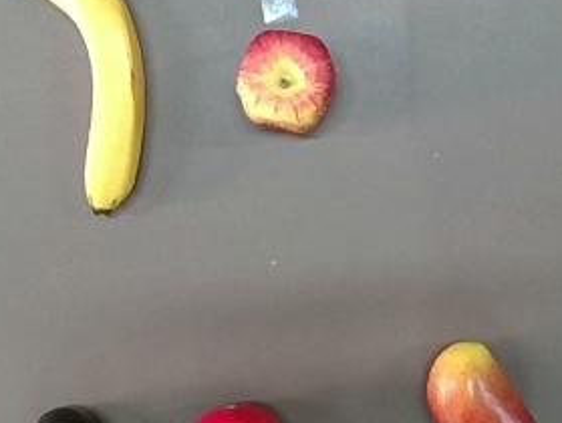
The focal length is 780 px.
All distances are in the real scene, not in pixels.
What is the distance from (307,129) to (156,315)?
190 millimetres

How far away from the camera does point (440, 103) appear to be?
567 millimetres

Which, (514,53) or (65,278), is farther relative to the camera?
(65,278)

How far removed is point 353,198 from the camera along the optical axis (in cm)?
58.0

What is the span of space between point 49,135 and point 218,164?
13.0cm

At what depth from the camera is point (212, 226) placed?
59.2 centimetres

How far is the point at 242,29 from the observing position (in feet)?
1.876

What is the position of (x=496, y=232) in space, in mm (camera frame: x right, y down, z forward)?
(160, 16, 575)

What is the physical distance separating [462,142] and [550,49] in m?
0.090

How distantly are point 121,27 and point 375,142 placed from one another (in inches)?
7.79

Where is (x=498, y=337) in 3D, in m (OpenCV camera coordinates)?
(0.165, 0.096, 0.584)

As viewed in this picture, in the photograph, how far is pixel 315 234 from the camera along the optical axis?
586 mm

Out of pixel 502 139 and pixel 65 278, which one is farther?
pixel 65 278

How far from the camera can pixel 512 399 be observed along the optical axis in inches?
21.51

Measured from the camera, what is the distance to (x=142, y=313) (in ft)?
1.980

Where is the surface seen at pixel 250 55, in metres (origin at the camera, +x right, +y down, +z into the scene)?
(-0.020, -0.104, 0.528)

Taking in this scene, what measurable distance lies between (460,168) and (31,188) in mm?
323

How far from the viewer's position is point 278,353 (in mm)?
598

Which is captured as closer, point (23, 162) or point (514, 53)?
point (514, 53)

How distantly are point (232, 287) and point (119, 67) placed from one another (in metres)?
0.180

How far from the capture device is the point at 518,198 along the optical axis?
0.570 meters
